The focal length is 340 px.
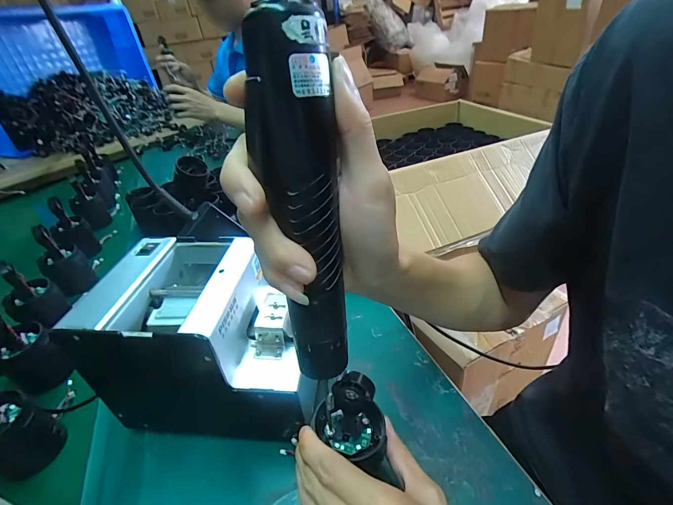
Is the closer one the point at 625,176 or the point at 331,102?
the point at 331,102

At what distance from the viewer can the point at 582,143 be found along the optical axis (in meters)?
0.23

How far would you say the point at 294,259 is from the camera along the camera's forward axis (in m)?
0.17

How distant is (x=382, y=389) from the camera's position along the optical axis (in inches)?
13.96

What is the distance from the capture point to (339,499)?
0.21 m

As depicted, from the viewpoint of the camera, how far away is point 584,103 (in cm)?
22.3

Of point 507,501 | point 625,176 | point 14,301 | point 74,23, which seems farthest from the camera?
point 74,23

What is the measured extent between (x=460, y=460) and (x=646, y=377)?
15.4 cm

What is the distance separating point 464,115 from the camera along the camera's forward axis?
1.08 meters

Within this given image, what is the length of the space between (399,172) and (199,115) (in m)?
0.63

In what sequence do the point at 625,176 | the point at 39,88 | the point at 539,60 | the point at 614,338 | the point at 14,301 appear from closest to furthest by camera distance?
the point at 625,176 → the point at 614,338 → the point at 14,301 → the point at 39,88 → the point at 539,60

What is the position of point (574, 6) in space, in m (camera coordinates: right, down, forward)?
(1.430, -1.478, 2.037)

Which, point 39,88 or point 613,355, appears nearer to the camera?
point 613,355

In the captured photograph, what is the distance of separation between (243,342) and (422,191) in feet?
1.65

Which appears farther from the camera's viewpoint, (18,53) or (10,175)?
(18,53)

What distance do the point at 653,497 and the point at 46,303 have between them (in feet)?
2.13

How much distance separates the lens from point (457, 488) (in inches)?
10.82

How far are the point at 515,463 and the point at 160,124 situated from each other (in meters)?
1.35

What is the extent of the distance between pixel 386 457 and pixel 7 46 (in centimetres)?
160.4

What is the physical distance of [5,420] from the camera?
0.31 metres

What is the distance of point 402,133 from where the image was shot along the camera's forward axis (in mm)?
1065

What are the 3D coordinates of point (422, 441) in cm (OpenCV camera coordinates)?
(7.7, 17.1, 30.7)

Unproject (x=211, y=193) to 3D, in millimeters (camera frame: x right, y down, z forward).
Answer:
(-234, -111, 636)
